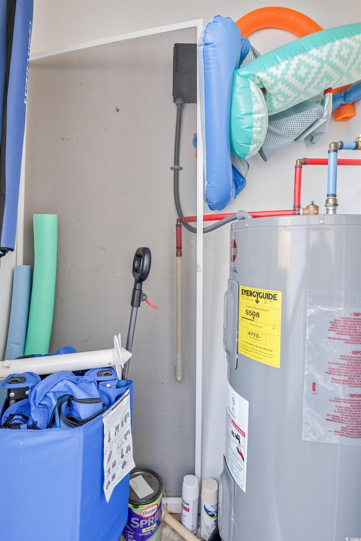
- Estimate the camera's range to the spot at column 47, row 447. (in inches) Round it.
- I'd estimate 33 in.
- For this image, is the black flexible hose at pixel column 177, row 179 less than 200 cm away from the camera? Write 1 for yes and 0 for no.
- 1
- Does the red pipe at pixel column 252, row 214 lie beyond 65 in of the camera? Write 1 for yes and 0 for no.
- 0
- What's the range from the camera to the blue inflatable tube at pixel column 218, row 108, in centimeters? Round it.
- That's 103 cm.
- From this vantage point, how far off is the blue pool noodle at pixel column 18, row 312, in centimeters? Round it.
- The blue pool noodle at pixel column 18, row 312 sits about 125 cm away.
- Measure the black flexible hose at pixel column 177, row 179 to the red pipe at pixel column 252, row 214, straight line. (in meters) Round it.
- 0.28 m or so.
